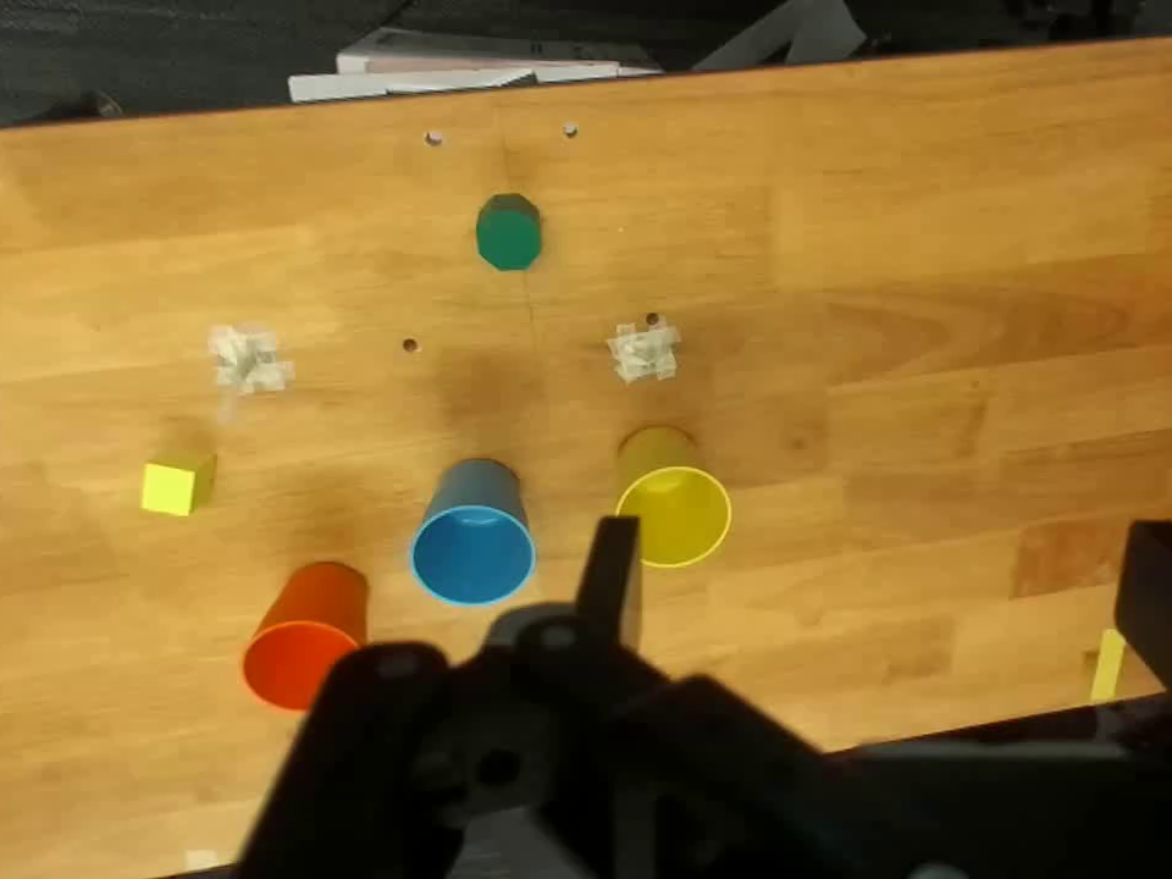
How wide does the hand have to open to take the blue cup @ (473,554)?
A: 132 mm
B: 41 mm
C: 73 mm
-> C
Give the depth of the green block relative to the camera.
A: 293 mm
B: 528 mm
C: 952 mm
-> B
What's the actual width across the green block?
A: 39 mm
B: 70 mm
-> A
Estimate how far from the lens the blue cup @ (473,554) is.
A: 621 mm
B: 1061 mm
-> A
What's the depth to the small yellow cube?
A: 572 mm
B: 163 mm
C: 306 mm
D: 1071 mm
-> A
